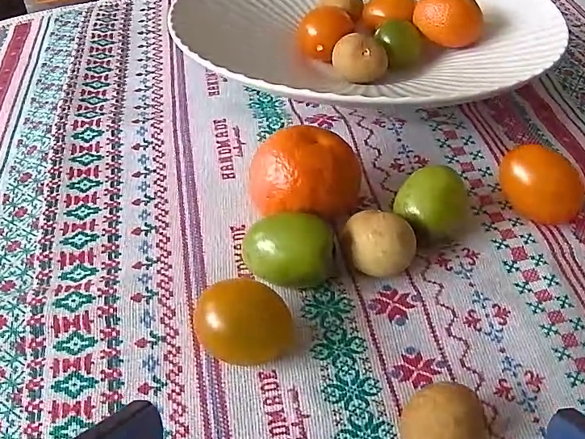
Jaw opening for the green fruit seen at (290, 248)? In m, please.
0.032 m
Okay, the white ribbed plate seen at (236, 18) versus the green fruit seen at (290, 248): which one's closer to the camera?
The green fruit
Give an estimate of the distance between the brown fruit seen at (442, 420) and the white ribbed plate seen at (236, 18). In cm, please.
25.1 cm
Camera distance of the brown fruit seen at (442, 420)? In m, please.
0.163 m
